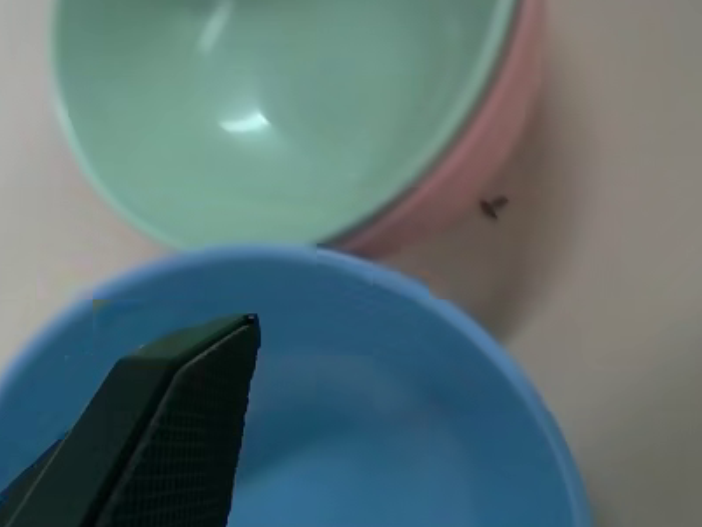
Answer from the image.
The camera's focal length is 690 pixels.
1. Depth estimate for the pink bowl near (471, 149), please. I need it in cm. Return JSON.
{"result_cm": 14.8}
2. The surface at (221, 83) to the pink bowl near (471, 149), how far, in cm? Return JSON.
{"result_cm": 10.6}
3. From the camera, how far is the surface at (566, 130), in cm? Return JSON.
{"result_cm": 19.1}
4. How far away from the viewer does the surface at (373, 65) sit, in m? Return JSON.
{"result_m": 0.214}
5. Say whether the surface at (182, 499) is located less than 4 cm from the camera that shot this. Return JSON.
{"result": false}
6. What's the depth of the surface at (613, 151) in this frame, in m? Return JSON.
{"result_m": 0.183}
